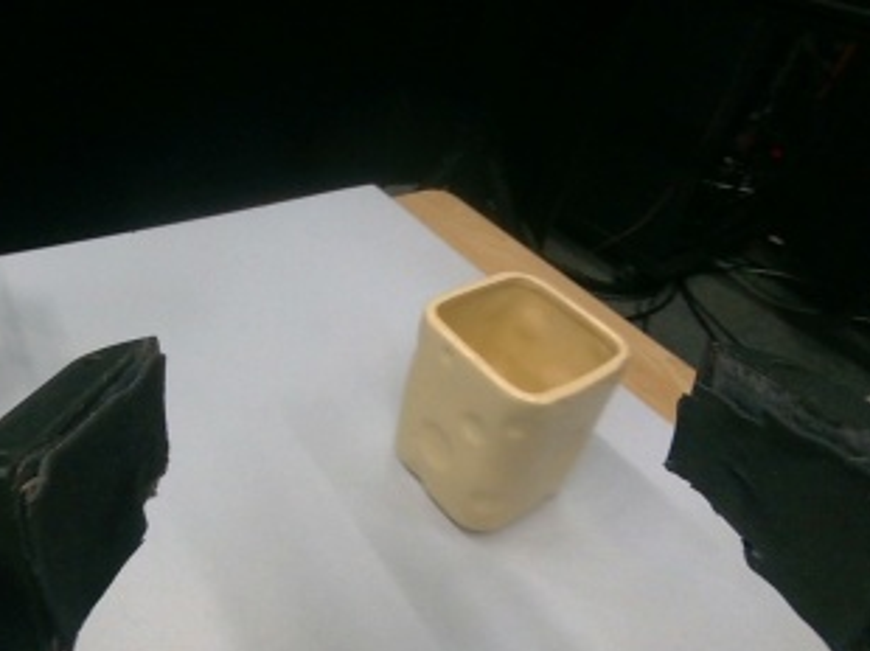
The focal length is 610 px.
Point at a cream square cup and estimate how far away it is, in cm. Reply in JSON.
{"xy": [517, 360], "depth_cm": 35.0}
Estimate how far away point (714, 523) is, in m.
0.35
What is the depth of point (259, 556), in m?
0.31
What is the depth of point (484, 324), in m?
0.34
